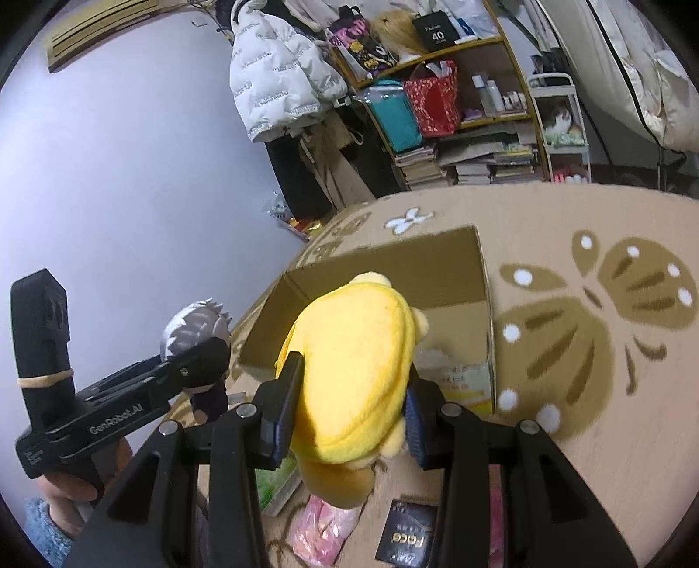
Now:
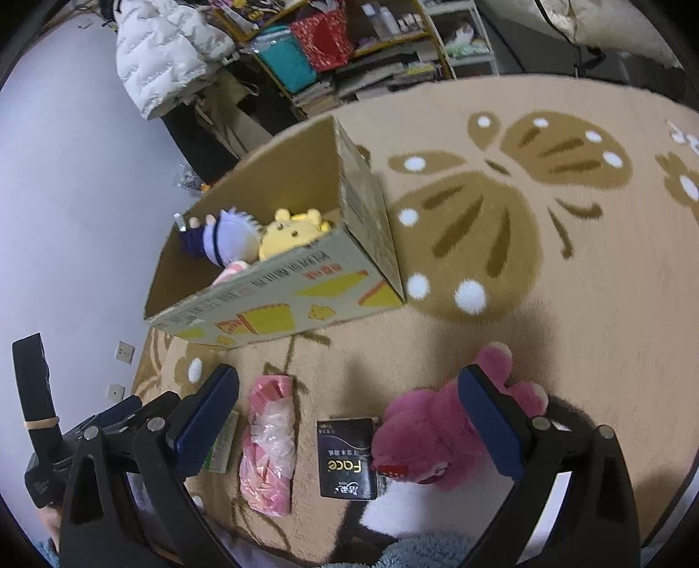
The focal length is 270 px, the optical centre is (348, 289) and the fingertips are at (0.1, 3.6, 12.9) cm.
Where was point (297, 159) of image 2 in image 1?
[430, 256]
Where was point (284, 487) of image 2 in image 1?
[337, 545]
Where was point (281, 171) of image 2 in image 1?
[410, 262]
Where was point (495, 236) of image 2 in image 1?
[579, 367]
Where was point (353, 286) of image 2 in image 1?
[465, 399]
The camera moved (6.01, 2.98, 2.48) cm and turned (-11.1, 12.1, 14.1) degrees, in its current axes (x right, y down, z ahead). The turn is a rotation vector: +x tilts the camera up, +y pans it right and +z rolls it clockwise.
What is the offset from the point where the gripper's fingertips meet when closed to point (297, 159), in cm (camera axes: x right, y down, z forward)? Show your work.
Match in image 1: (430, 256)
Lens distortion: too large to triangulate
Depth ~ 23.9 cm
Right of the camera ~ -5.0 cm
Down from the camera ~ -12.7 cm
From the fingertips = (right, down, depth) - fingertips = (-5.0, -12.7, 23.9) - (0.1, 3.6, 12.9) = (-5.1, -16.3, 11.0) cm
Between the fingers? no
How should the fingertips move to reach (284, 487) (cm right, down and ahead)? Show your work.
Match in image 1: (337, 545)
Lens distortion: too large to triangulate
Depth ~ 18.2 cm
Right of the camera ~ -5.6 cm
Down from the camera ~ 17.1 cm
From the fingertips = (right, down, depth) - fingertips = (-5.6, 17.1, 18.2) - (0.1, 3.6, 12.9) = (-5.7, 13.5, 5.3) cm
Between the fingers? no
